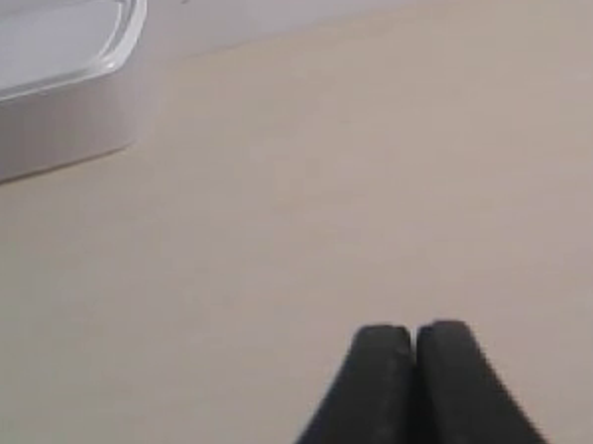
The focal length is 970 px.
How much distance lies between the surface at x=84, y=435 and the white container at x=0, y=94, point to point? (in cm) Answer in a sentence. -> Measured in 3D, the distance from the surface at x=84, y=435 to the white container at x=0, y=94 is 26.0 centimeters.
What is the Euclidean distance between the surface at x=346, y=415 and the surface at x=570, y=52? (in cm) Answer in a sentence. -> The surface at x=570, y=52 lies at a distance from the surface at x=346, y=415 of about 50.1 centimeters.
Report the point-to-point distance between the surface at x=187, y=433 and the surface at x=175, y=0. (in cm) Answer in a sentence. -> The direct distance between the surface at x=187, y=433 and the surface at x=175, y=0 works out to 37.9 centimeters.
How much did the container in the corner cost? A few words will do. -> Can't tell from the photo.
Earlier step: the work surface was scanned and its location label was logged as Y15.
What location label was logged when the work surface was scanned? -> The logged location label was Y15.
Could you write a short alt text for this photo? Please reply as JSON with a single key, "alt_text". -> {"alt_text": "A dark two-fingered gripper over a mostly bare, pale surface, with part of a light-coloured container in the upper left corner"}
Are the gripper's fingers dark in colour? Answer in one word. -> Yes
